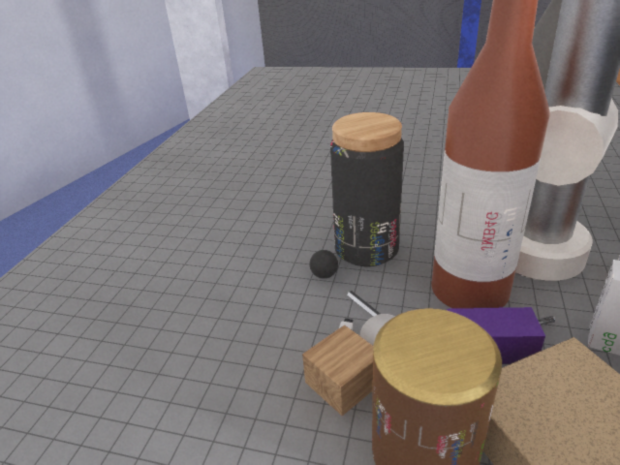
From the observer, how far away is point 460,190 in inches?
15.78

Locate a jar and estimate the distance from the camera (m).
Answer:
[366, 187], 0.468 m

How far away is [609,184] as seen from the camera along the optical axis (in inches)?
25.23

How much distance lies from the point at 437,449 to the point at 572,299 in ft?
0.870

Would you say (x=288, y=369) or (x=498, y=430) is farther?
(x=288, y=369)

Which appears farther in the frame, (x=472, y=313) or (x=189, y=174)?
(x=189, y=174)

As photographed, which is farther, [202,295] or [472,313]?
[202,295]

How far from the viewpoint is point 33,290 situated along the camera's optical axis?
53.4cm

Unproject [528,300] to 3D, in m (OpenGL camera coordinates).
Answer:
(0.212, -0.066, -0.470)

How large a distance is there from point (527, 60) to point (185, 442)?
0.378 m

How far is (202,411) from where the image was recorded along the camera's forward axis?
0.390 m

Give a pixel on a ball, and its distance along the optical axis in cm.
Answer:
(324, 263), 49.8 cm

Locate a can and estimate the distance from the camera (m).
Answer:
[432,389], 0.262 m

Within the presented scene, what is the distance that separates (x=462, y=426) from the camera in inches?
10.65

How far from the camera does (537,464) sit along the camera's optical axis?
0.969 ft

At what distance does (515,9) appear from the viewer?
13.09 inches

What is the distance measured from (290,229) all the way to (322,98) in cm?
48.4

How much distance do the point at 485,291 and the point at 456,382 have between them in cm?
19.8

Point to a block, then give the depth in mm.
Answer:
(340, 369), 370 mm

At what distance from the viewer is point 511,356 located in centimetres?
40.3

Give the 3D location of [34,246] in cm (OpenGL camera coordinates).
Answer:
(-132.3, -6.7, -233.0)
